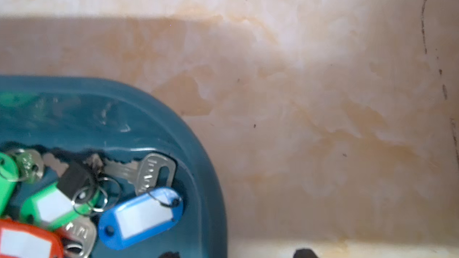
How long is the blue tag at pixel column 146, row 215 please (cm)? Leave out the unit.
5.0

